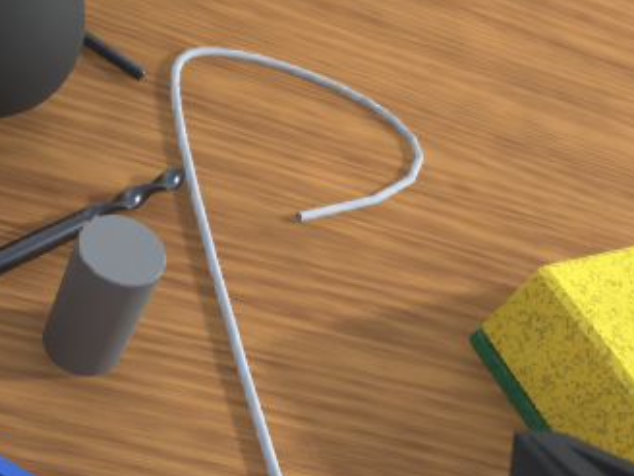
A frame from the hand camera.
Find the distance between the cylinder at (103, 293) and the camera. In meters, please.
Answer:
0.185 m
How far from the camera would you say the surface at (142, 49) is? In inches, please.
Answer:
12.0 in
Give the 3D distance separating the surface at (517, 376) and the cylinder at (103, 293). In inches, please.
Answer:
5.3 in
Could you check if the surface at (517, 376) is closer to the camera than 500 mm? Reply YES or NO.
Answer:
YES
